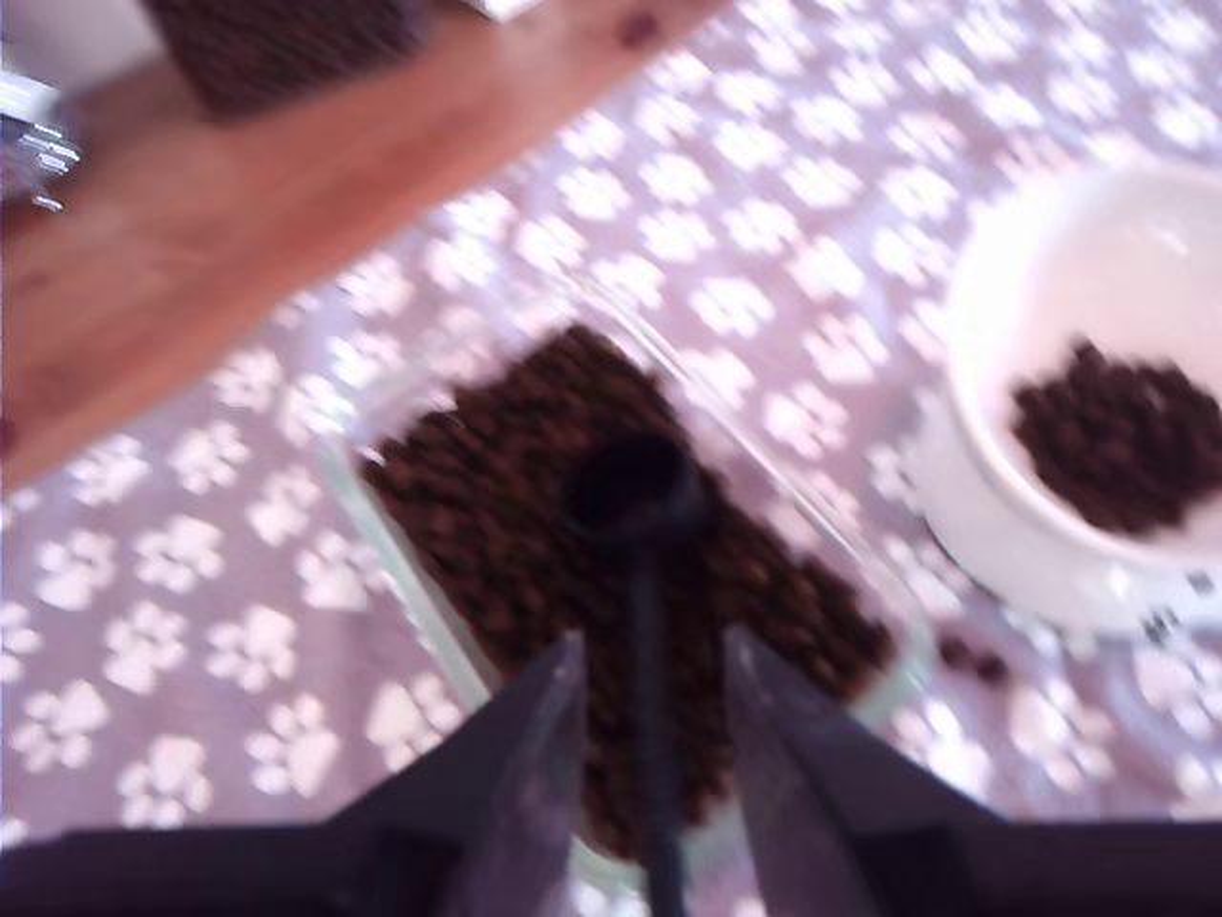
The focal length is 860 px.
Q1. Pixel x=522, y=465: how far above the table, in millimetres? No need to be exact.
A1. 44 millimetres

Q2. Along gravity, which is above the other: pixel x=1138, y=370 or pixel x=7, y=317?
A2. pixel x=1138, y=370

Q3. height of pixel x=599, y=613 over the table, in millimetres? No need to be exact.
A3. 35 millimetres

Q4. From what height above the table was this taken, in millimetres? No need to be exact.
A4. 288 millimetres

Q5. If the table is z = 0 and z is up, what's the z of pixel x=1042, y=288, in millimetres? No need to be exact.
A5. 62 millimetres

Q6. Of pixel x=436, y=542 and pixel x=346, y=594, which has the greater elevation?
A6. pixel x=436, y=542

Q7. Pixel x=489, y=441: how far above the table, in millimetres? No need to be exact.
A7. 44 millimetres

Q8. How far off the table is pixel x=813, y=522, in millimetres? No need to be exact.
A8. 58 millimetres

